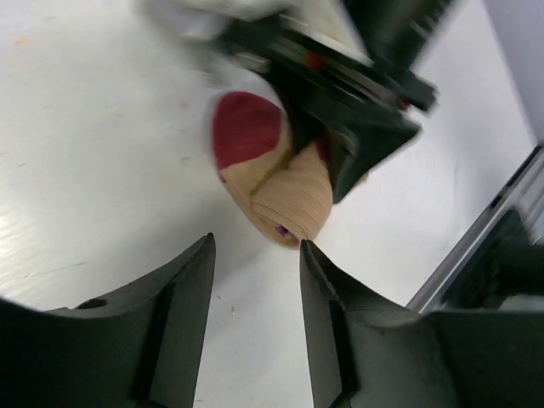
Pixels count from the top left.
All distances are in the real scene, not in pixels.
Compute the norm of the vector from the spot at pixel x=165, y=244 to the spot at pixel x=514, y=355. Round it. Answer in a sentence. Taking depth into account, the spot at pixel x=165, y=244 and the spot at pixel x=514, y=355 are 20 centimetres apart.
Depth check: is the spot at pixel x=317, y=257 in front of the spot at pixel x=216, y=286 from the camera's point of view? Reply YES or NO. YES
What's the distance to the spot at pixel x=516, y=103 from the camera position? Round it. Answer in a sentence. The picture puts the spot at pixel x=516, y=103 at a depth of 51 centimetres.
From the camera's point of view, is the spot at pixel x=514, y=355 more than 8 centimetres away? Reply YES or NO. NO
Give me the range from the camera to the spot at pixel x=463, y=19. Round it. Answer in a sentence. In camera coordinates, the spot at pixel x=463, y=19 has a depth of 45 centimetres.
